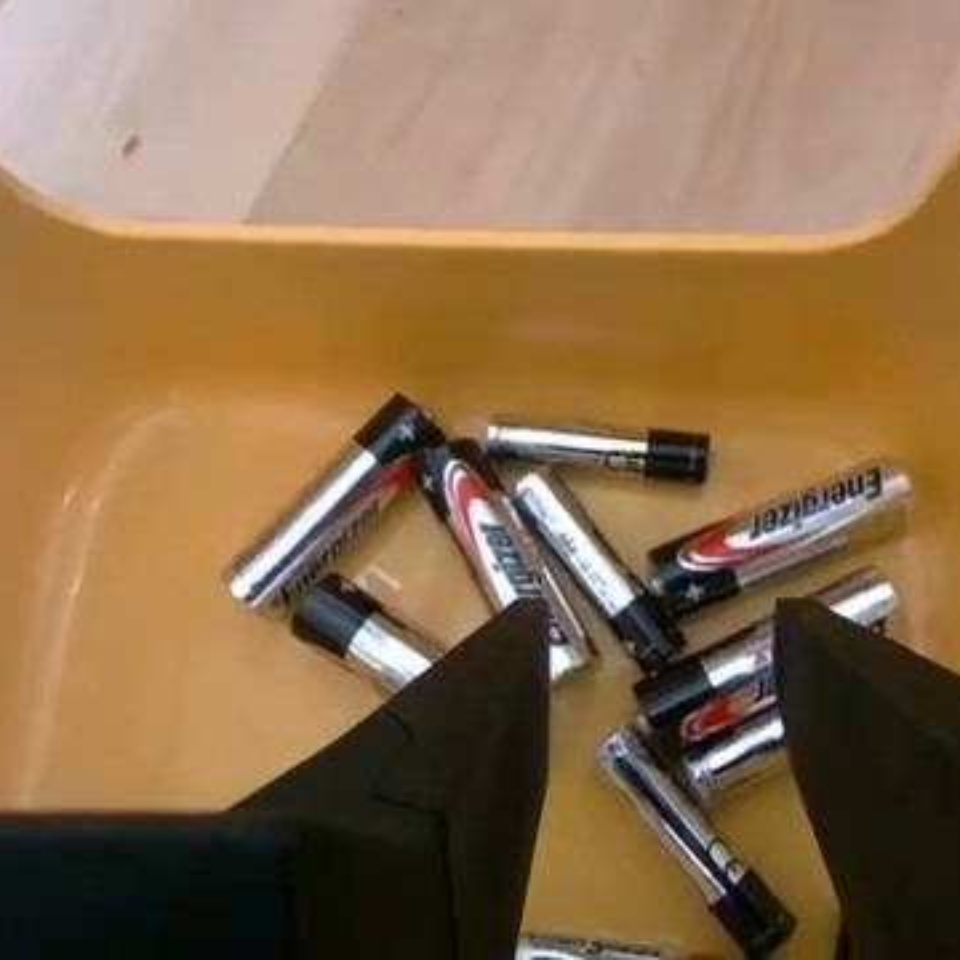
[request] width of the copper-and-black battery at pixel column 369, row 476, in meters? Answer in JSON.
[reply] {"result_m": 0.014}
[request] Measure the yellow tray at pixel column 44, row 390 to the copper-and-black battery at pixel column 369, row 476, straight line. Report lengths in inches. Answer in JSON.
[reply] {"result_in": 2.7}
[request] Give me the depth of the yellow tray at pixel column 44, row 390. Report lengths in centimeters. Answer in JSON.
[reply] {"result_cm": 17.1}
